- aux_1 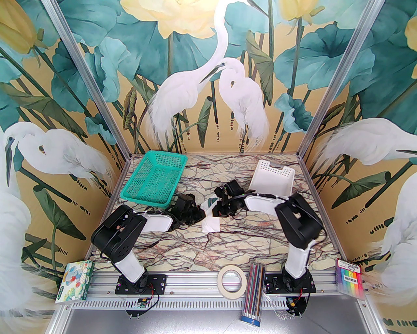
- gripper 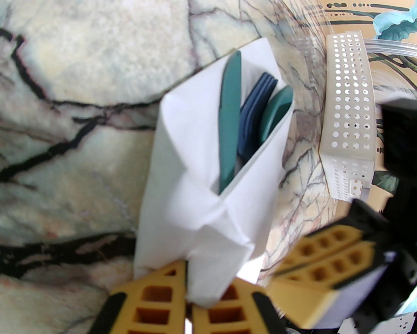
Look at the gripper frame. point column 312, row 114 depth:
21.7 cm
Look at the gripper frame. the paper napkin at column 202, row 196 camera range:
7.9 cm
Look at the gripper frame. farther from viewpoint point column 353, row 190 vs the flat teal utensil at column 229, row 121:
point column 353, row 190
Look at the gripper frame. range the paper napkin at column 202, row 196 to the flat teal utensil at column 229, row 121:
4.0 cm
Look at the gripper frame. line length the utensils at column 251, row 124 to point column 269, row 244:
11.3 cm
